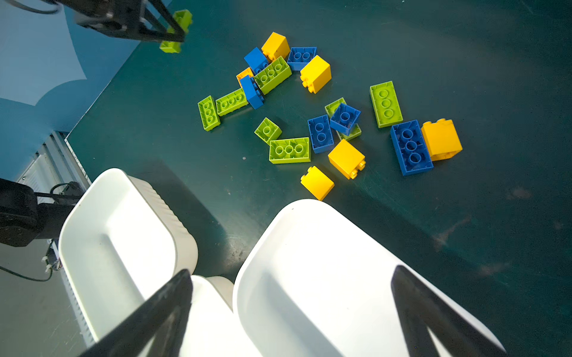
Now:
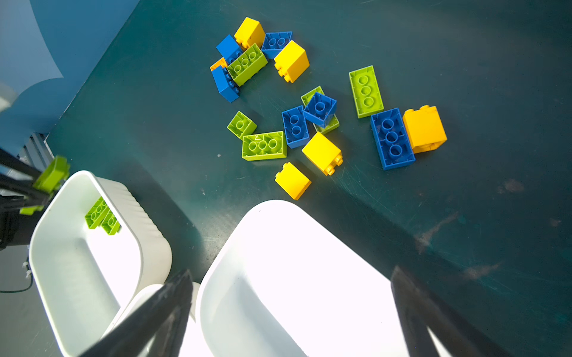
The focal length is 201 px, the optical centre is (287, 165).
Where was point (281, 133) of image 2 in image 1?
[306, 139]
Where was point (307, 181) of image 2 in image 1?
[332, 184]
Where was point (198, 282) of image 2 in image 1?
[224, 277]
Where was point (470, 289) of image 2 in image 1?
[484, 284]
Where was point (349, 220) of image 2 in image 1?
[371, 220]
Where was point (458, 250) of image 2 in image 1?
[472, 249]
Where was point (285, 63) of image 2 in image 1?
[311, 76]
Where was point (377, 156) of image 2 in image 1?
[396, 162]
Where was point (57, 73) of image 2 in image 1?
[81, 75]
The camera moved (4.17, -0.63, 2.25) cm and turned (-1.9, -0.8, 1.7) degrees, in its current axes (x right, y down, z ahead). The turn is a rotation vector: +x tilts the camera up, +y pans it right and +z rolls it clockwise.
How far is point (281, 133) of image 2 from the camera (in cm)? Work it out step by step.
In image 1: (306, 139)
Lens distortion: small
With the camera's turn undone = (306, 139) rotated by (1.9, 0.8, -1.7) degrees = (308, 132)
Disparity in x = 308 - 281 = 27 px
Pixels from centre = 308 - 287 = 21 px
Depth = (focal length · move right - pixels from centre · move ahead) / disparity = (201 · 4.17 - 21 · 2.25) / 27 = (838.17 - 47.25) / 27 = 790.92 / 27 = 29.3 cm
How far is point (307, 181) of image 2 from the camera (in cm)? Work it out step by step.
In image 1: (332, 184)
Lens distortion: small
With the camera's turn undone = (332, 184) rotated by (1.9, 0.8, -1.7) degrees = (335, 176)
Disparity in x = 335 - 307 = 28 px
Pixels from centre = 335 - 287 = 48 px
Depth = (focal length · move right - pixels from centre · move ahead) / disparity = (201 · 4.17 - 48 · 2.25) / 28 = (838.17 - 108) / 28 = 730.17 / 28 = 26.1 cm
